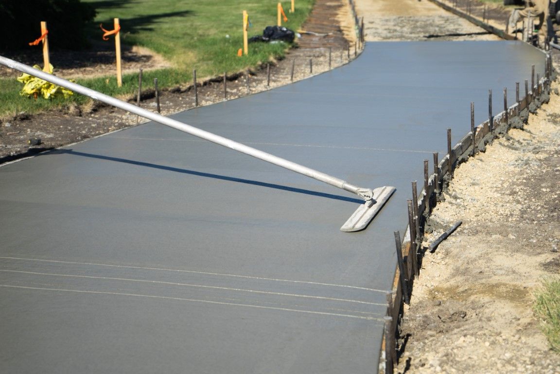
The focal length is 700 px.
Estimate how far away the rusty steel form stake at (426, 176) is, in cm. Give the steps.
Edge pixels: (426, 159), (426, 194)
True size ≈ 41.3 cm
Size in pixels = 194 − 159 = 35 px
Distance from the camera = focal length × true size ÷ size in pixels = 700 × 41.3 ÷ 35 = 826.0 cm
